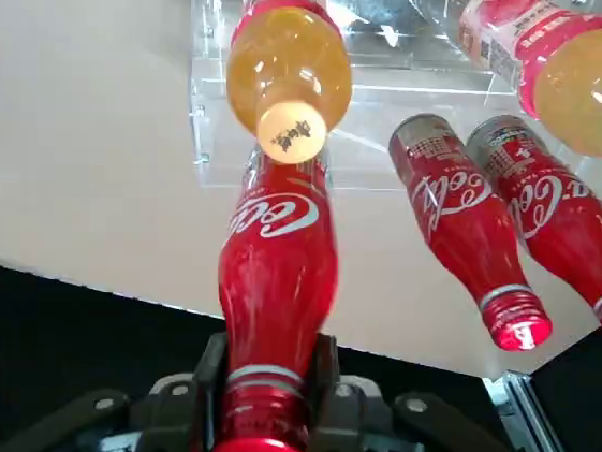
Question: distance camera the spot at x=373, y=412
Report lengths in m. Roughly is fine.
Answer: Around 0.10 m.

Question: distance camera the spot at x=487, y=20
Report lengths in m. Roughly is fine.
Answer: Around 0.31 m.

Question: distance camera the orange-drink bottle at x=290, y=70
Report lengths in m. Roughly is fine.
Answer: Around 0.19 m.

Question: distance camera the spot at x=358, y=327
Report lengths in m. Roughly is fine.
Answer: Around 0.76 m.

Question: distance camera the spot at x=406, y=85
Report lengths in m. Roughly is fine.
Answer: Around 0.31 m.

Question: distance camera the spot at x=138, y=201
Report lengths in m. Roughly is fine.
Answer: Around 0.55 m.

